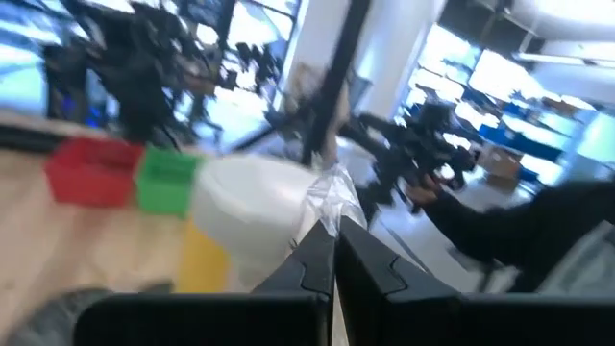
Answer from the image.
The camera is separated from the point at (597, 319) by 3.6 cm.
Comparing the point at (399, 32) with the point at (57, 245), the nearer to the camera is the point at (57, 245).
By my estimate, the point at (135, 245) is 42.2 cm from the camera.
distance from the point at (597, 319) to the point at (57, 245) is roughly 48.9 cm
Taking depth into account, the point at (39, 253) and the point at (399, 32) are 470.3 cm apart.
Comparing the point at (39, 253) with the point at (89, 221), the object at greater depth is the point at (89, 221).
